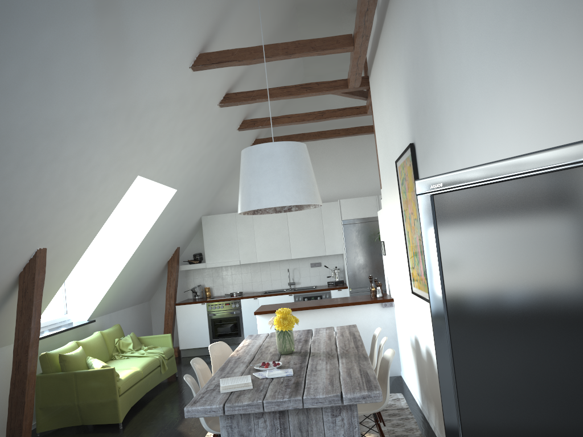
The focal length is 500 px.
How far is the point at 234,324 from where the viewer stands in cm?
844

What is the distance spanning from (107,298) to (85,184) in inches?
117

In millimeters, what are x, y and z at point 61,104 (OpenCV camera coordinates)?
(-1618, -798, 3548)

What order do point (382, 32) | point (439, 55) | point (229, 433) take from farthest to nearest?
1. point (382, 32)
2. point (229, 433)
3. point (439, 55)

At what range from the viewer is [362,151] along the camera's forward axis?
30.2 feet

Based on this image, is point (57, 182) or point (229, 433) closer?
point (229, 433)

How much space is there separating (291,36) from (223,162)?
2.19m

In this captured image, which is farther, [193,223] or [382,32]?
[193,223]

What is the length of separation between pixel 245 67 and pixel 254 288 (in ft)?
14.0

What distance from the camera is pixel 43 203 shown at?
412 centimetres

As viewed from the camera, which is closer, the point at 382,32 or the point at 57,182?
the point at 57,182

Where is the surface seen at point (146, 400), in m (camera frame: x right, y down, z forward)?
(-1.74, 2.19, 6.05)

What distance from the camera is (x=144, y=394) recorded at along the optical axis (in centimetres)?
608

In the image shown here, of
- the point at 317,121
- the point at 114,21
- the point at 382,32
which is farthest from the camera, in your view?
the point at 317,121

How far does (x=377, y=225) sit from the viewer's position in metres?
8.33

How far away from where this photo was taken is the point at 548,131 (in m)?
1.58

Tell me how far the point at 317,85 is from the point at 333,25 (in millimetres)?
1629

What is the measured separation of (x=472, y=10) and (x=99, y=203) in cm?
399

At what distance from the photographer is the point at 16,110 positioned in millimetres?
3183

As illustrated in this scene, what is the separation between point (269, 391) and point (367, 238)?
5494 millimetres

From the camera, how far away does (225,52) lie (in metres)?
4.92

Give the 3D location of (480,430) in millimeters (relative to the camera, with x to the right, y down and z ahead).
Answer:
(321, 361, 859)

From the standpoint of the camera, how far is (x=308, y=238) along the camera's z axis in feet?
28.6
